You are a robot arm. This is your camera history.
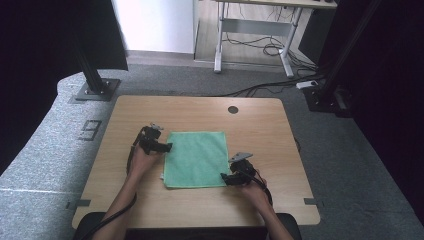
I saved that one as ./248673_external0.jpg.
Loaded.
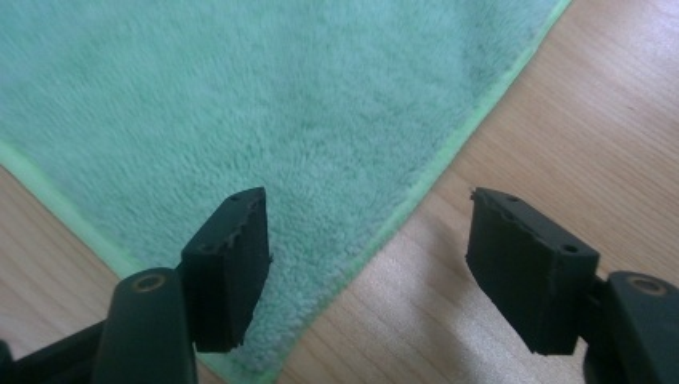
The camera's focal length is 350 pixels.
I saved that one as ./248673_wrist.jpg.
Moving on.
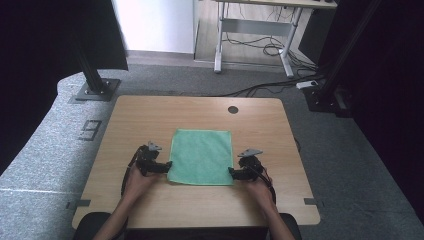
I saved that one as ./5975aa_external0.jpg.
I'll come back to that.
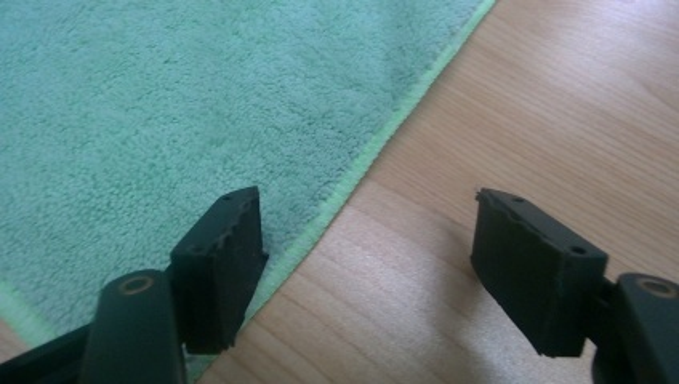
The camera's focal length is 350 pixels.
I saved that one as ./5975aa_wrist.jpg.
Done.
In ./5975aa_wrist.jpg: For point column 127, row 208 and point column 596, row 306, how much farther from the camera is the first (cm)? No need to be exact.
3 centimetres.
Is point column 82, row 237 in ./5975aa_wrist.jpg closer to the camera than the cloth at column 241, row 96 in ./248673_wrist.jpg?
Yes.
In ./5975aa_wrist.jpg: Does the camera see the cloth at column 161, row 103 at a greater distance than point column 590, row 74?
No.
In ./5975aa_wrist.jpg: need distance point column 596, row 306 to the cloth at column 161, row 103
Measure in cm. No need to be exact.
13 centimetres.
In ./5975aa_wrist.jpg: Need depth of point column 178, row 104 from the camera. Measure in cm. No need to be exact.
11 centimetres.
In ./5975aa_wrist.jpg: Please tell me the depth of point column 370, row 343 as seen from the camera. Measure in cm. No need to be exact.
10 centimetres.
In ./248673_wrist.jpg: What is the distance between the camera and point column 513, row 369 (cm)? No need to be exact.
10 centimetres.
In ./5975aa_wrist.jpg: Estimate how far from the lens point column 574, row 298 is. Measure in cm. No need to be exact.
6 centimetres.
